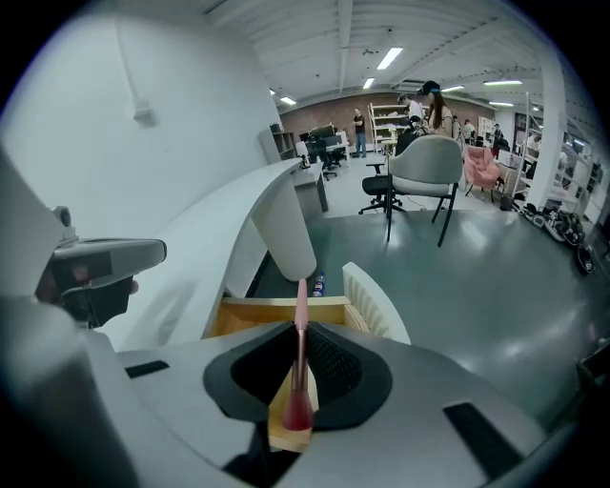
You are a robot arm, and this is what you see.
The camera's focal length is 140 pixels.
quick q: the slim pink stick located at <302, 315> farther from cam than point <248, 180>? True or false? false
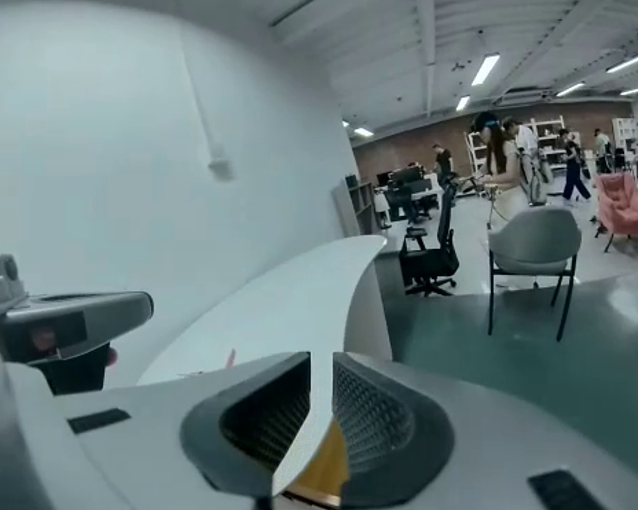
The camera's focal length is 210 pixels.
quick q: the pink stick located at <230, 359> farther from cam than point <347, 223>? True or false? false
